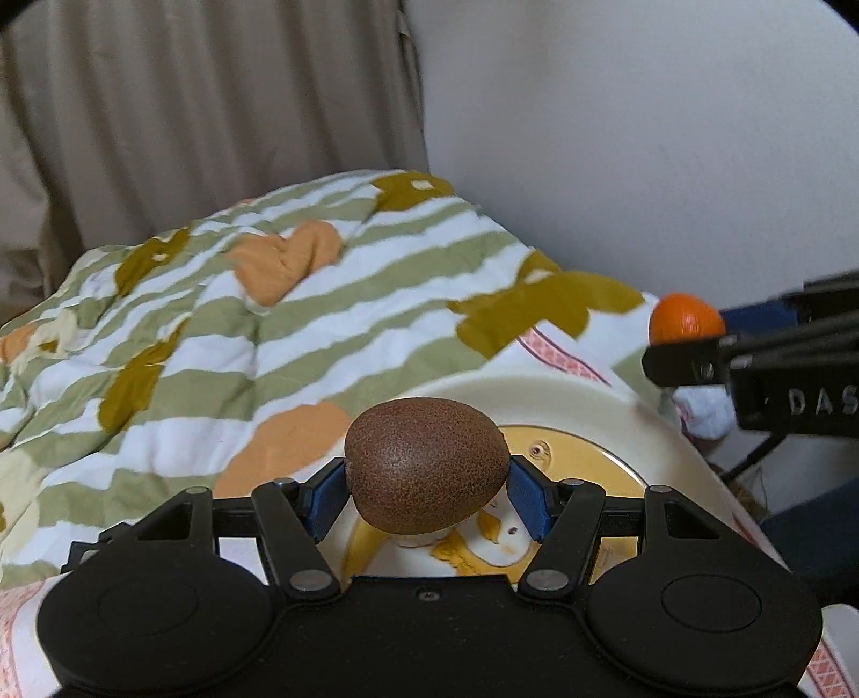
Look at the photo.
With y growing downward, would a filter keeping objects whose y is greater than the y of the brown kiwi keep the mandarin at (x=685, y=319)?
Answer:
No.
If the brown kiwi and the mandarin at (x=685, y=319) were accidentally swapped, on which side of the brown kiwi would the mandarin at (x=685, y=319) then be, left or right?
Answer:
Left.
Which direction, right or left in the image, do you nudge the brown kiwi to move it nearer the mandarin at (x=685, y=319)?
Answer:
Right.
